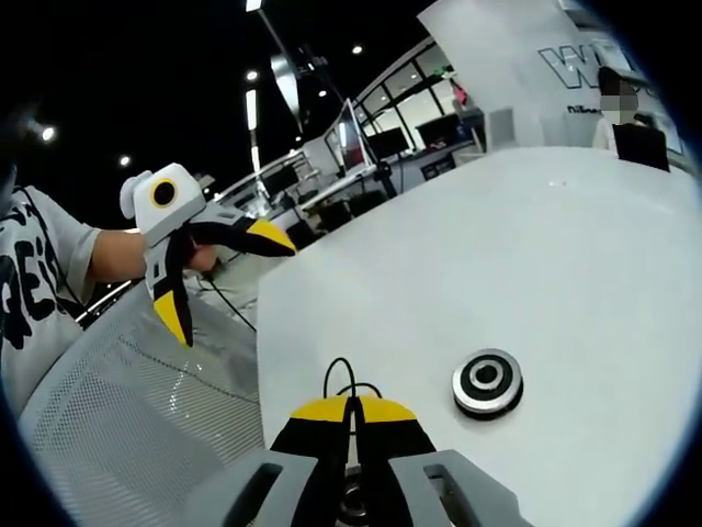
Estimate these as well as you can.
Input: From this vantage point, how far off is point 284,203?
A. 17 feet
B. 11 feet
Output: B
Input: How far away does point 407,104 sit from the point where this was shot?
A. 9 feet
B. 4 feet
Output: A
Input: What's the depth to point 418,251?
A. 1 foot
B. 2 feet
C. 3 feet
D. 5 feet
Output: A
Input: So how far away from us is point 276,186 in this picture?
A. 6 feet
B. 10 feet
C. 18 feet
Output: B
